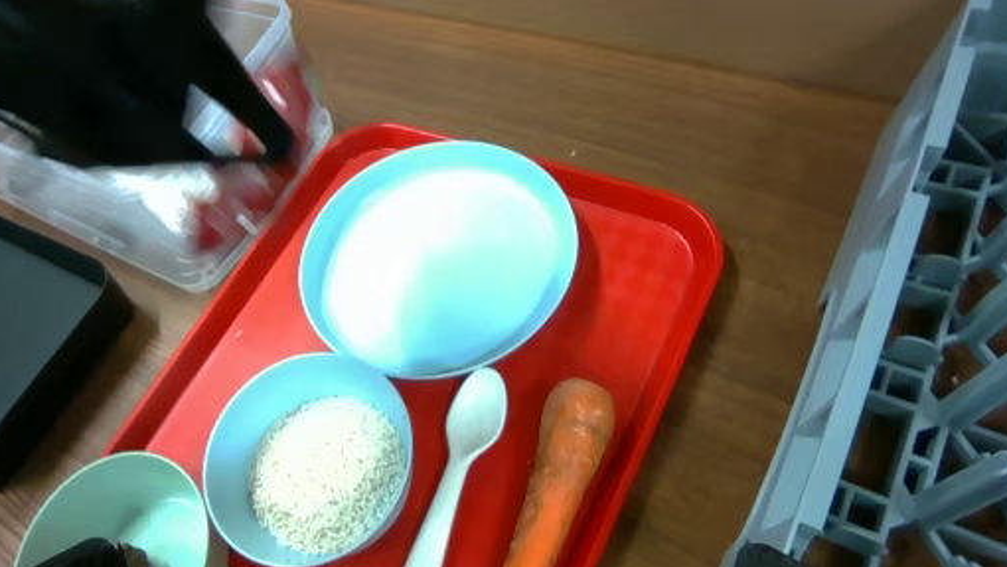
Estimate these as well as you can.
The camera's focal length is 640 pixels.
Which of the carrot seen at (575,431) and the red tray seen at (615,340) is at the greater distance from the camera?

red tray

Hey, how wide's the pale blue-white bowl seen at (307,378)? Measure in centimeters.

11.5

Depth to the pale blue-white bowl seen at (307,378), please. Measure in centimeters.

38.0

